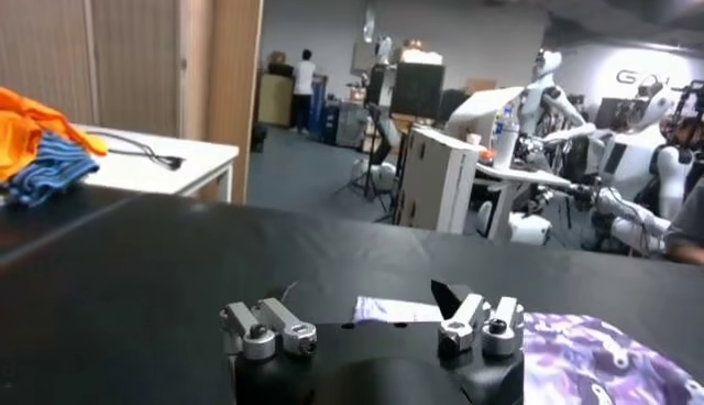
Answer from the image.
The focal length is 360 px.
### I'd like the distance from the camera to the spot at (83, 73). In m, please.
approximately 1.855 meters

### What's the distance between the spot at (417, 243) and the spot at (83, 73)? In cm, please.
approximately 208.1 centimeters

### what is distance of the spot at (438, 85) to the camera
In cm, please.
approximately 214.6 centimeters

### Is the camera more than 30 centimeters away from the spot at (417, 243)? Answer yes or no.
yes

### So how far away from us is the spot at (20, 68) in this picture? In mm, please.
approximately 1800 millimeters

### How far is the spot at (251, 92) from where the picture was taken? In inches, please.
approximately 78.7 inches

